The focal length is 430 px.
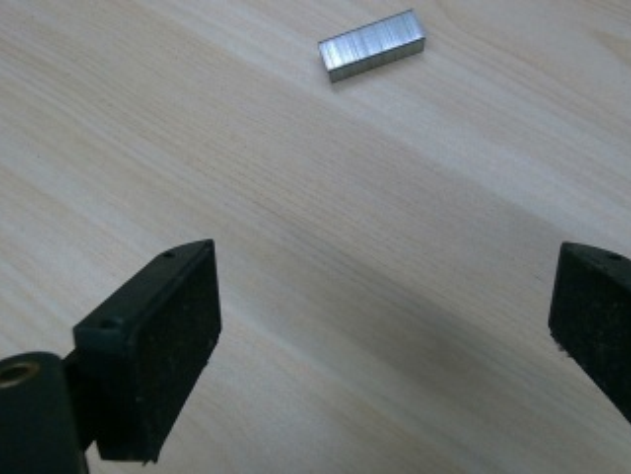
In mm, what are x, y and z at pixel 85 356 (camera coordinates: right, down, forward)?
(-34, 18, 66)

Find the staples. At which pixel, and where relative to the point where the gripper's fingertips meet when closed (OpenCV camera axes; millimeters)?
(371,46), offset (2, -72, 35)

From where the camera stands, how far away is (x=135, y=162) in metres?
0.164

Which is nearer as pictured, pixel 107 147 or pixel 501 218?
pixel 501 218

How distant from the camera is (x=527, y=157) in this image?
0.140 metres

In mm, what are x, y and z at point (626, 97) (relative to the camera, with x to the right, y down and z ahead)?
(106, -48, 138)

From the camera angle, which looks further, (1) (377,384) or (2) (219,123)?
(2) (219,123)

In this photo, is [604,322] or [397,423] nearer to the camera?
[604,322]

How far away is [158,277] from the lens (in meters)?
0.081

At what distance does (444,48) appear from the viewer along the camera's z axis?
151 mm

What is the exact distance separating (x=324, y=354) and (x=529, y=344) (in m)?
0.066

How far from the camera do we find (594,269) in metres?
0.079

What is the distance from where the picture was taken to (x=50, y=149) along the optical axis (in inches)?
6.74

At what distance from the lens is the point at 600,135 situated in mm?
137

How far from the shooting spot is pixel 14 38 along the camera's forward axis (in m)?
0.182

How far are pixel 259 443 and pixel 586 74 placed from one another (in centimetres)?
16.6

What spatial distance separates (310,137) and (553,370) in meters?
0.111

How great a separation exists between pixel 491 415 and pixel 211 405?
90mm
